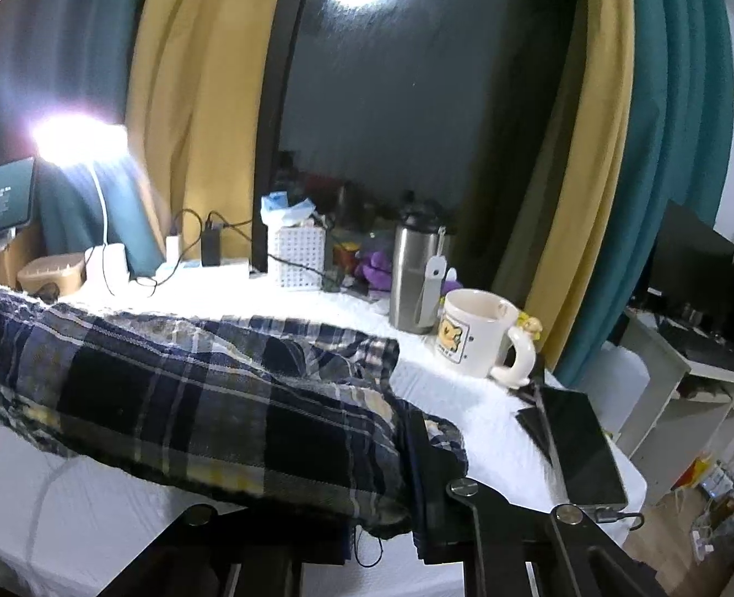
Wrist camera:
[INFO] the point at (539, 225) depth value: 68 centimeters
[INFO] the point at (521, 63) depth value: 60 centimeters
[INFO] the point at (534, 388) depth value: 35 centimeters
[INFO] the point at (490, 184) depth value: 72 centimeters
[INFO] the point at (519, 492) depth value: 24 centimeters
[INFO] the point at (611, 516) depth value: 19 centimeters
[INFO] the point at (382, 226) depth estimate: 72 centimeters
